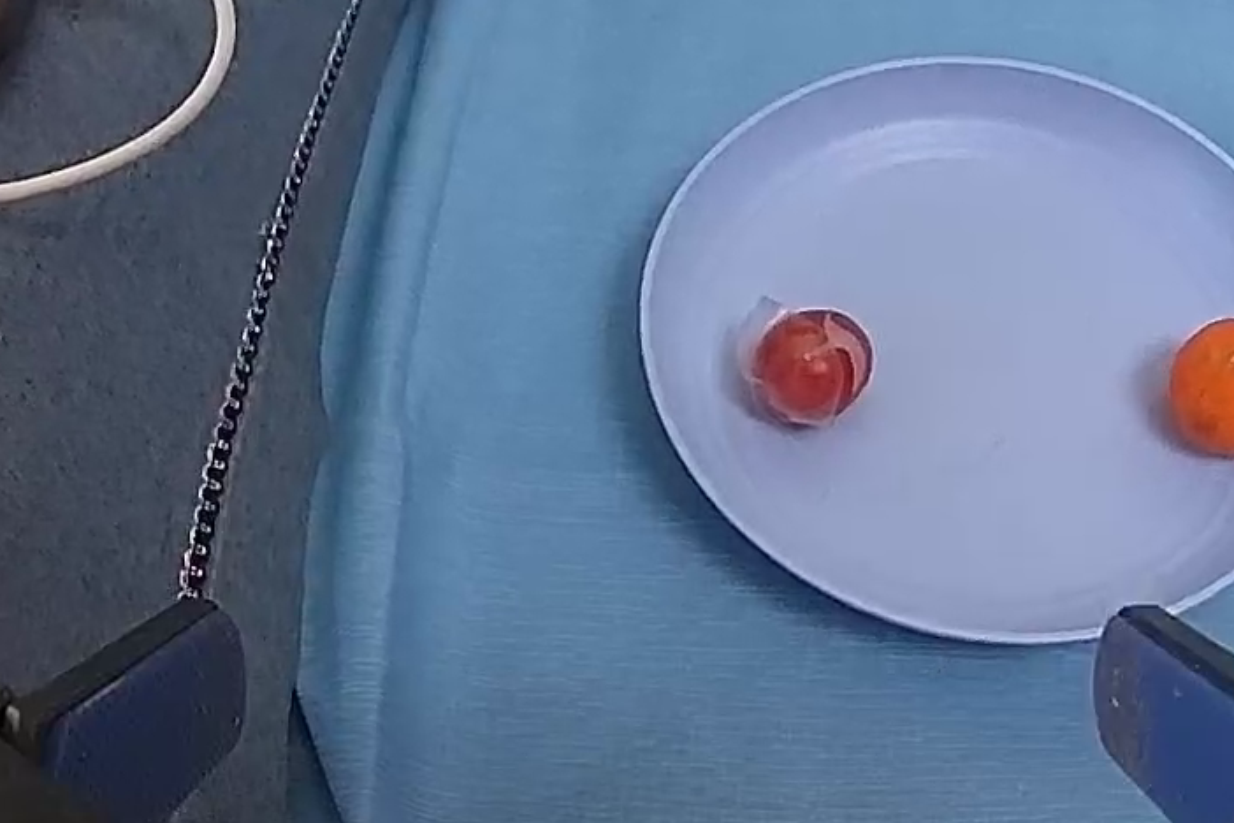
**I'm trying to figure out which is smaller in real life, the pale blue plate at pixel 1023,231 or the orange at pixel 1227,389. Which is it?**
The orange

**Is the red fruit at pixel 807,366 narrow enough for a 6 cm grip?**
Yes

**The red fruit at pixel 807,366 is the target. Which way does the pale blue plate at pixel 1023,231 have to move in the image to reach it, right or left?**
Left

**To put the blue cloth at pixel 593,732 at the pale blue plate at pixel 1023,231, which way in the frame must it move? Answer with up or down.**
Up

**Compared with the blue cloth at pixel 593,732, is the orange at pixel 1227,389 on the right or the left in the picture?**
Right

**Relative to the orange at pixel 1227,389, is the blue cloth at pixel 593,732 up or down in the image?**
Down

**To drag the blue cloth at pixel 593,732 across to the red fruit at pixel 807,366, does it go up or down in the image?**
Up

